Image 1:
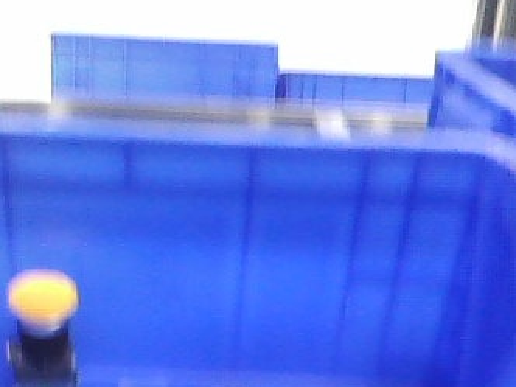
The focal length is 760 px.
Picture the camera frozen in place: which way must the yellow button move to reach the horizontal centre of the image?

right

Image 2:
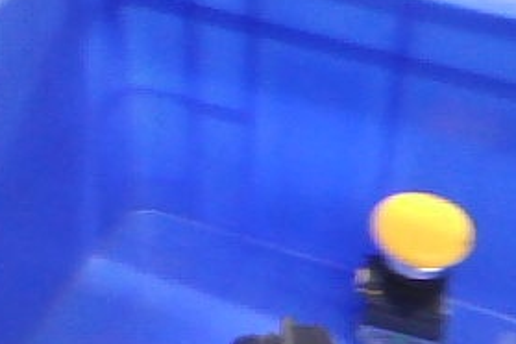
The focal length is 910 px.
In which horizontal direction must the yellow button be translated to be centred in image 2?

left

